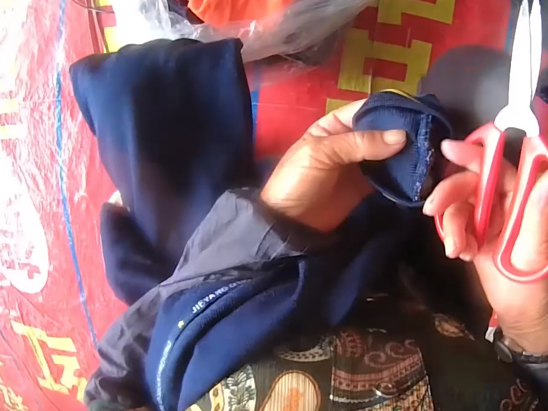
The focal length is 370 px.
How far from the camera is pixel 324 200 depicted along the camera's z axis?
24.8cm

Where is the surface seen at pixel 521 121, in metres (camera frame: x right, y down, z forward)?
(0.149, -0.056, 0.184)

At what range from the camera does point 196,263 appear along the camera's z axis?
260mm

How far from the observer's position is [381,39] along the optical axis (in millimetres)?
661

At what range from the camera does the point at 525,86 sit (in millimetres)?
178

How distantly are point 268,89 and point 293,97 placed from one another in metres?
0.06

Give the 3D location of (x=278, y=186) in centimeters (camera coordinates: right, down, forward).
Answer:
(0.3, -1.3, 24.7)

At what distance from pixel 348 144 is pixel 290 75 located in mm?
522

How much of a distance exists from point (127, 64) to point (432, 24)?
603 mm

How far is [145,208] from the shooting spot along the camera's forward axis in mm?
327

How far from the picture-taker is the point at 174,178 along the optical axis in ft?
1.07

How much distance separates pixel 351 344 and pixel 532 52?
0.733 feet

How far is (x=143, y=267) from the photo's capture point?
12.92 inches

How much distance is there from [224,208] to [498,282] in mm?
206

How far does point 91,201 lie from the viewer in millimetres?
848

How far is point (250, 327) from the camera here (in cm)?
20.9

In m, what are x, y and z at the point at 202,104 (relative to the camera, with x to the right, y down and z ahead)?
(-0.066, -0.090, 0.316)

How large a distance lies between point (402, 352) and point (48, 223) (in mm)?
1014
